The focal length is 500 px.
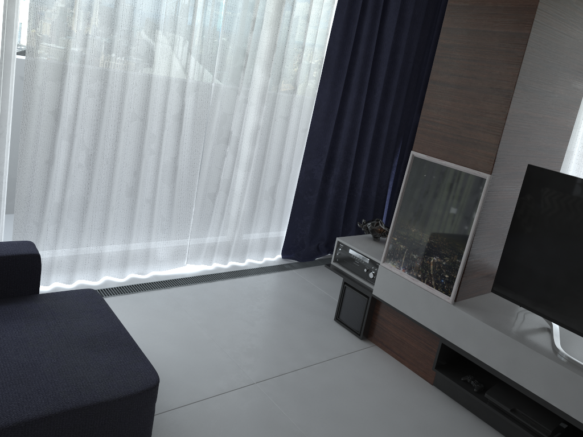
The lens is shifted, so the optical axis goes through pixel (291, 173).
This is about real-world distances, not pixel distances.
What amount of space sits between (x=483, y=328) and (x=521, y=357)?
0.21 meters

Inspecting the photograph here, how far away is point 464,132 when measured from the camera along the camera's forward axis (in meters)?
2.62

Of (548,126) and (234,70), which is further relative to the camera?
(234,70)

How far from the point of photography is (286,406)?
2363 millimetres

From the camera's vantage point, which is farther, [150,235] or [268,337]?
[150,235]

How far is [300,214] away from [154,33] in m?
1.87

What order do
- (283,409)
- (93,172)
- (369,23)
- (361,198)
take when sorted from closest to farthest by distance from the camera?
(283,409) → (93,172) → (369,23) → (361,198)

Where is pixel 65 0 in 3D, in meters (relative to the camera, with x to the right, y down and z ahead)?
(-1.18, -0.90, 2.62)

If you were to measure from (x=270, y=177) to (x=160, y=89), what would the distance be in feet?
3.68

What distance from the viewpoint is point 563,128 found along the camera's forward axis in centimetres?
287

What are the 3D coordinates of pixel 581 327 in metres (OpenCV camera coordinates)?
(1.34, 0.71, 2.32)

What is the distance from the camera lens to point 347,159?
425 centimetres

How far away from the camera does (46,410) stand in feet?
5.45

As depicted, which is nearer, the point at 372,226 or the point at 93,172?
the point at 93,172

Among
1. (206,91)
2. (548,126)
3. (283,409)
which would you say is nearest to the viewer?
(283,409)

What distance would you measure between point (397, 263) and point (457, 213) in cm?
49

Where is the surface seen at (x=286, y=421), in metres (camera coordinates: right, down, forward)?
(-0.02, 1.12, 2.26)

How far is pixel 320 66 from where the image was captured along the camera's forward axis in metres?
3.81

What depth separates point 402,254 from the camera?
2.87 metres

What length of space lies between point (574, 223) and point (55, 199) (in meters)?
2.74

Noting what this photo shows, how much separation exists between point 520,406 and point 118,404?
1826 mm

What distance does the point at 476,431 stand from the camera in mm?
2445

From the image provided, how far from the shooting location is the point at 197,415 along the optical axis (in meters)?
2.20
